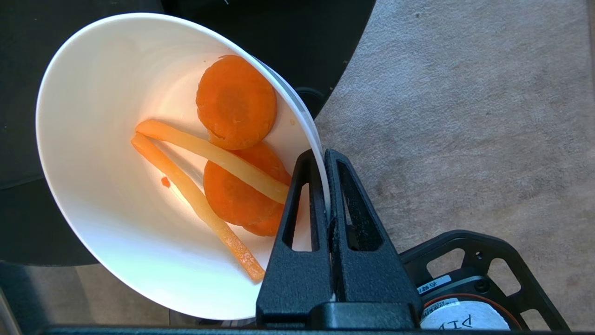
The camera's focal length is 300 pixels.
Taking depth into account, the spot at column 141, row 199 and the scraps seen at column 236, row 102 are 7.4 centimetres apart.
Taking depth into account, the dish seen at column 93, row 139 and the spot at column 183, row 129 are 3.9 centimetres apart.
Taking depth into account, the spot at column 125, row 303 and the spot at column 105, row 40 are 108.1 centimetres apart.
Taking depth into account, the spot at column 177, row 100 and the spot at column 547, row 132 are 84.0 centimetres apart.
